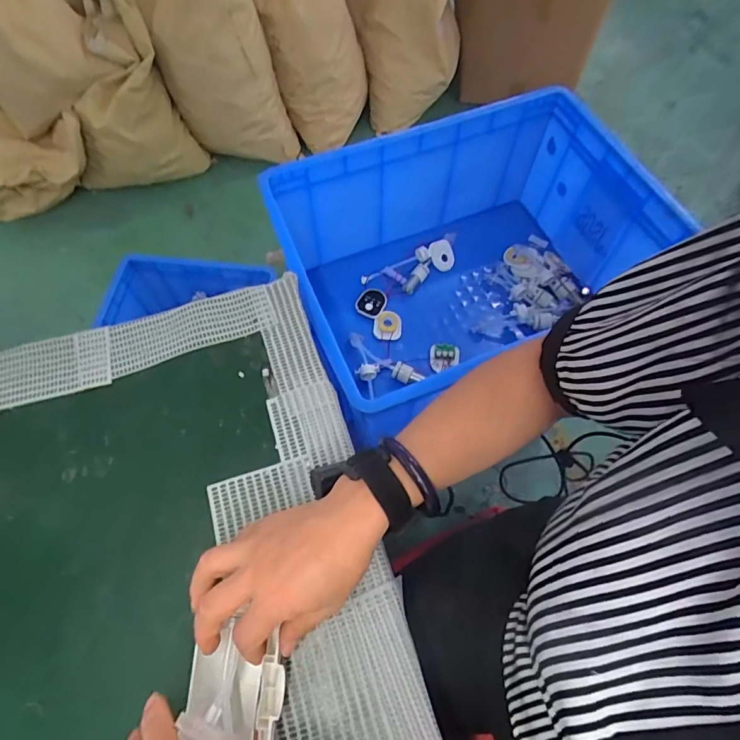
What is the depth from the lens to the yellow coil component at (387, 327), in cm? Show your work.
Edges: (387, 310), (387, 341)
Physical size parallel to the image plane ≈ 5.8 cm
Apparent size = 341 - 310 = 31 px
Focal length ≈ 450 px
Distance from the camera = focal length * physical size / apparent size = 450 * 5.8 / 31 = 84.2 cm
